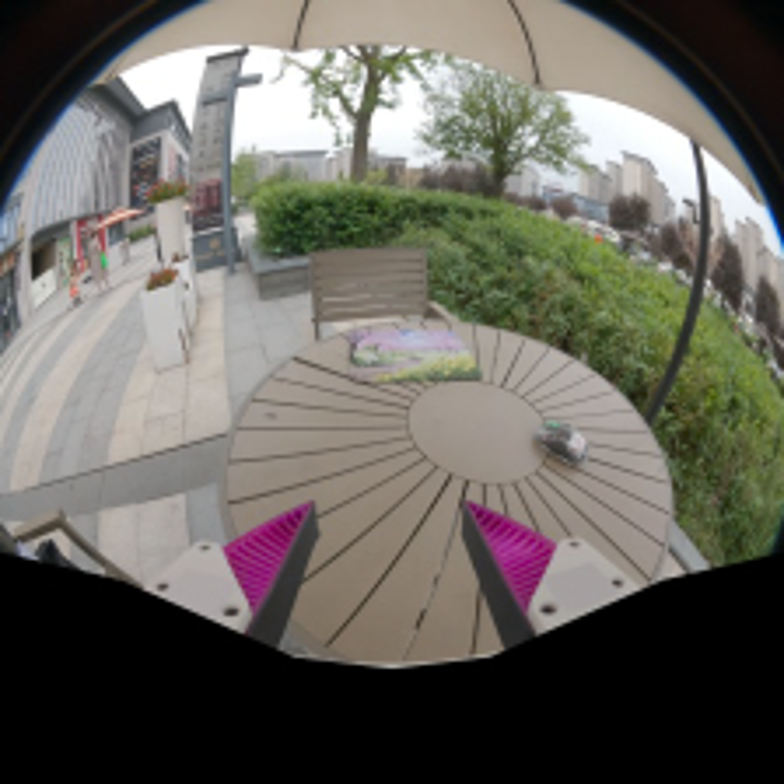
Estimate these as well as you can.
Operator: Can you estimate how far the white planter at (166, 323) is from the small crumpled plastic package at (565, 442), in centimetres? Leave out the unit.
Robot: 249.7
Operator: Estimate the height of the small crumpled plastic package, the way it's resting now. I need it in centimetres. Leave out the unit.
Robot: 3.6
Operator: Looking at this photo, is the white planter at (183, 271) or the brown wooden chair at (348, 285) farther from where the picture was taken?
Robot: white planter
